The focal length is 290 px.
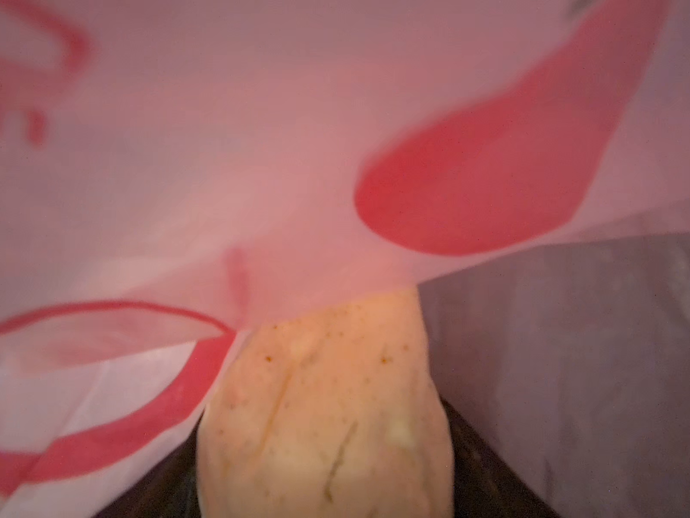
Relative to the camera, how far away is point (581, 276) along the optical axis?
0.332 ft

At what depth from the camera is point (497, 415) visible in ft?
0.317

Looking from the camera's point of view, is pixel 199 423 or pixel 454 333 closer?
pixel 199 423

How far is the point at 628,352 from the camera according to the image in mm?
91

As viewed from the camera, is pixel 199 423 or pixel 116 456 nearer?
pixel 199 423

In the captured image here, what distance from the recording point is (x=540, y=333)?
10.0 cm

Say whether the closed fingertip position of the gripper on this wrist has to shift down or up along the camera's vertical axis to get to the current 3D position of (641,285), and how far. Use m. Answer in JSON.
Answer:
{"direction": "up", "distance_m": 0.041}

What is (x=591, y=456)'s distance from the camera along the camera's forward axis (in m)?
0.087

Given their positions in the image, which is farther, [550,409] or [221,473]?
[550,409]

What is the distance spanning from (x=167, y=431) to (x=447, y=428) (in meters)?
0.097

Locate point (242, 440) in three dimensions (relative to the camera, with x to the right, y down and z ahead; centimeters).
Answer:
(-2.4, 3.9, 6.6)

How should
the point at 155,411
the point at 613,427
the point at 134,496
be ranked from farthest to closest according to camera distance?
the point at 155,411, the point at 613,427, the point at 134,496

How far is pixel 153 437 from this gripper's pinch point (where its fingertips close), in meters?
0.064

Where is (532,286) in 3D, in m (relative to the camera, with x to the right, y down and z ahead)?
(0.063, 0.008, 0.105)

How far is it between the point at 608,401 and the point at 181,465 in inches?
4.53

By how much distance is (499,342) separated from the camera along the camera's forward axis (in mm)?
103

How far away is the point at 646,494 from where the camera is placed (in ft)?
0.267

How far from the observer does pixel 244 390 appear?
71 mm

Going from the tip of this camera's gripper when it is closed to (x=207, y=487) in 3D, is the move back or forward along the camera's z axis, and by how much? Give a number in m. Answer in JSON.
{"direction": "back", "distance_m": 0.030}

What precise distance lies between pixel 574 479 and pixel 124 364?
160 millimetres

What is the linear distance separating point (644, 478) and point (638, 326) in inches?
1.43

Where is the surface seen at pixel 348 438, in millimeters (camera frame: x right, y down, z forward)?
(0, 36, 65)

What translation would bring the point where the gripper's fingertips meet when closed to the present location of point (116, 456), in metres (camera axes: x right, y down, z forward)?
(-0.077, 0.022, 0.009)

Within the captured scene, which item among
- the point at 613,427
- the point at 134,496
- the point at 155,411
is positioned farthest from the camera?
the point at 155,411

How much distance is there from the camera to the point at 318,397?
0.225 ft

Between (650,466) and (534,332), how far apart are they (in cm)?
3.7

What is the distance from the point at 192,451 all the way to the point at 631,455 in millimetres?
114
